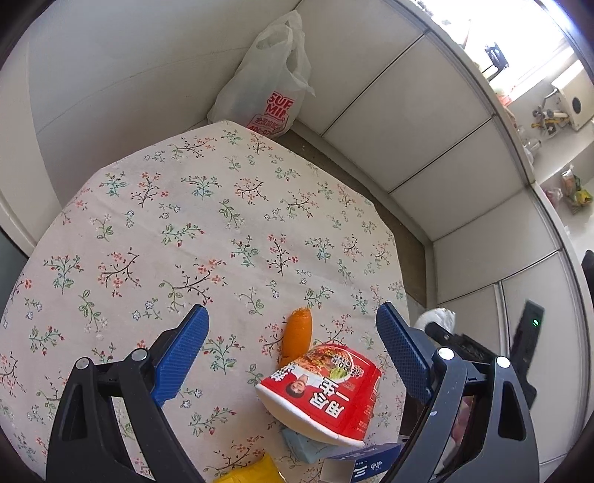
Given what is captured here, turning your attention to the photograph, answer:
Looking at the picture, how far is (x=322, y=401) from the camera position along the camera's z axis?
0.543 ft

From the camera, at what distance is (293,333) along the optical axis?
0.25m

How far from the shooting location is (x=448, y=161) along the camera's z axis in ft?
2.40

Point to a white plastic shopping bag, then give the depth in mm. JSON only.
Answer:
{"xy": [267, 86], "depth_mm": 565}

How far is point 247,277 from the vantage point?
273 mm

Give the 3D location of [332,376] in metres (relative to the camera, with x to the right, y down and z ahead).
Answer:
(0.037, 0.120, 0.183)

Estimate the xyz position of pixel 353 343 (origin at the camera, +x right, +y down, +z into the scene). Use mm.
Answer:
(91, 147, 314)

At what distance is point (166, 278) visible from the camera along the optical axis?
21.9 centimetres

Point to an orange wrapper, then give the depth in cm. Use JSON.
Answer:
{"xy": [297, 333], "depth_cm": 25.3}

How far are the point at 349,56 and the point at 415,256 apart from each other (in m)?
0.96

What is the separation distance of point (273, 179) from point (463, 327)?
0.87 m

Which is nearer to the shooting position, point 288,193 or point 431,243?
point 288,193

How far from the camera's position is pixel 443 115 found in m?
0.61

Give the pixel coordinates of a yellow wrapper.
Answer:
(255, 472)

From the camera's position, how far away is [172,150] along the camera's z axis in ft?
0.95

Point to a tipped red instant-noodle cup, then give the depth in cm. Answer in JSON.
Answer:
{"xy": [326, 389], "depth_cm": 17.4}

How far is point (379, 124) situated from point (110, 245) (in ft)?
2.95

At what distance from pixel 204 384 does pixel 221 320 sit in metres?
0.08

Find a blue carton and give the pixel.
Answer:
[367, 462]

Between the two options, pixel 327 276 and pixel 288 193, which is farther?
pixel 288 193

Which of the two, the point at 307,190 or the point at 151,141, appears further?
the point at 151,141

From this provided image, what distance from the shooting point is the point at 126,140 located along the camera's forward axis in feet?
1.21
